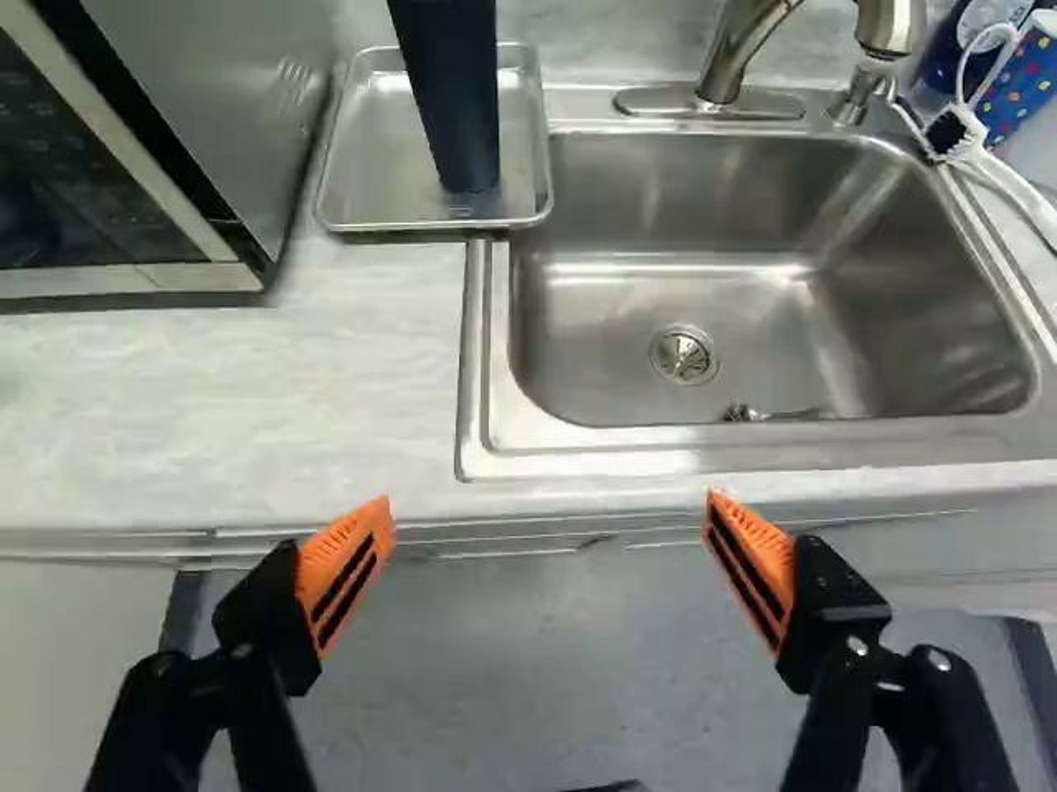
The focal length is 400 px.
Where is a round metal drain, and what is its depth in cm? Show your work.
Pixel: (682, 355)
Edge pixels: (649, 355), (715, 355)
Size in pixels = 715 − 649 = 66 px
Actual size ≈ 10.0 cm
Depth = focal length × actual size / size in pixels = 400 × 10.0 / 66 = 60.6 cm
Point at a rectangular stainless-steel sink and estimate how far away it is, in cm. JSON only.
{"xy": [601, 246], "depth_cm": 63.7}
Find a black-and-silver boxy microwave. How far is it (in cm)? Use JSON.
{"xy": [246, 99], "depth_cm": 31.8}
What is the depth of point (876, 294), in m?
0.542
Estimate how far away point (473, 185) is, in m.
0.416
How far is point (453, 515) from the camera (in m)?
0.315
